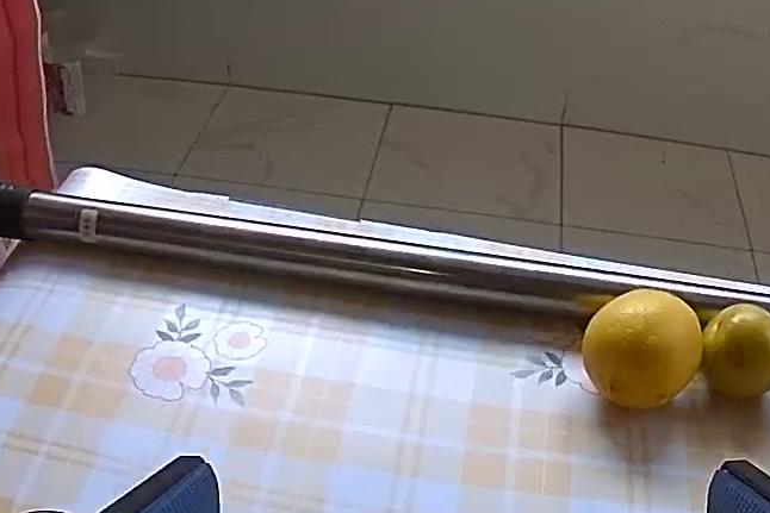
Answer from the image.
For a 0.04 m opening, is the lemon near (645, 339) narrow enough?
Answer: no
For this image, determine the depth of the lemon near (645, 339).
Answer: Somewhere near 40.1 cm.
